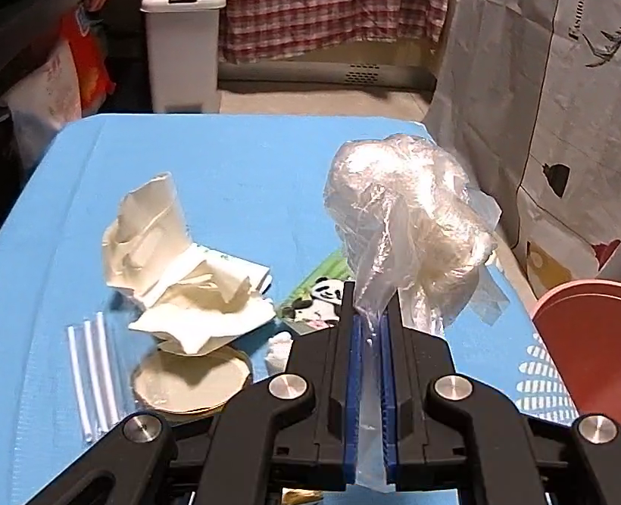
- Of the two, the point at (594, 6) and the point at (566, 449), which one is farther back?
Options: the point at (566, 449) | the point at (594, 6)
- the point at (594, 6)
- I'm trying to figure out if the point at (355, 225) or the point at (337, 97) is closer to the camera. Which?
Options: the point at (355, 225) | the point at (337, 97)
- the point at (355, 225)
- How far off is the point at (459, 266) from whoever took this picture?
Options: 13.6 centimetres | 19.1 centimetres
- 13.6 centimetres
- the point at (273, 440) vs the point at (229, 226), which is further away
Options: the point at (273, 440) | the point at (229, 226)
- the point at (229, 226)
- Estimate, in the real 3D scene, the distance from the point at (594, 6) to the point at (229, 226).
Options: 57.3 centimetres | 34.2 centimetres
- 57.3 centimetres
